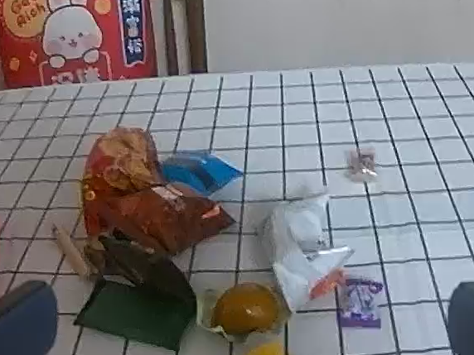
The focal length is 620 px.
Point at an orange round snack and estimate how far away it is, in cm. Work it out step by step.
Pixel: (245, 308)
Edges: (210, 315), (283, 302)
Apparent size = √((283 − 210)² + (315 − 302)²) = 74 px
Actual size ≈ 5.1 cm
Distance from the camera = focal length × actual size / apparent size = 620 × 5.1 / 74 = 42.7 cm
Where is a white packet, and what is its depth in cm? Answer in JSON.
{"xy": [299, 242], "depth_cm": 46.2}
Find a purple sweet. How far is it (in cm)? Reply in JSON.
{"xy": [361, 304], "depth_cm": 42.7}
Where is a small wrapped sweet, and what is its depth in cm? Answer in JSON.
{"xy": [363, 165], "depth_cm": 59.4}
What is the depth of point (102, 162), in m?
0.51
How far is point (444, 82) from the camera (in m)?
0.74
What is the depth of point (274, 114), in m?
0.69
